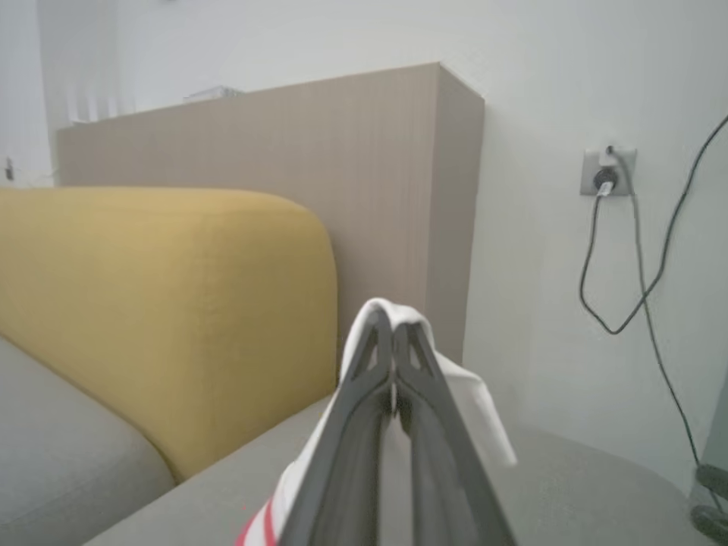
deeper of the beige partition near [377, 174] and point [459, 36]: Point [459, 36].
